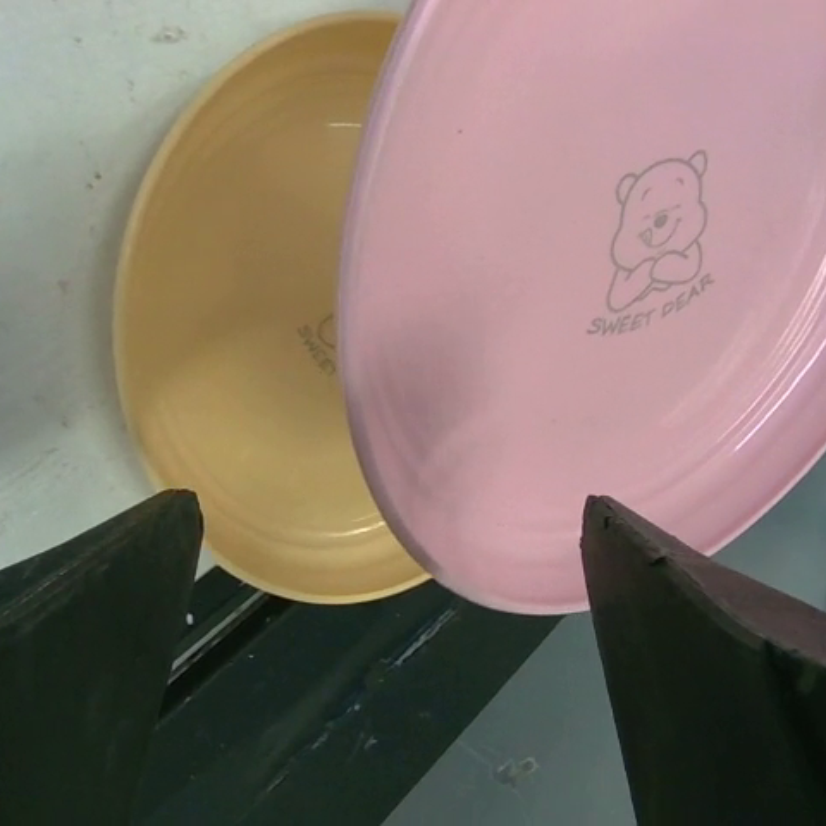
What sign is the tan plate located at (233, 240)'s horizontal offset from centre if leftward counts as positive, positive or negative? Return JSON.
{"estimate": "positive"}
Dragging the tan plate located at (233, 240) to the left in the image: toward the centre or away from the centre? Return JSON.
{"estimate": "away from the centre"}
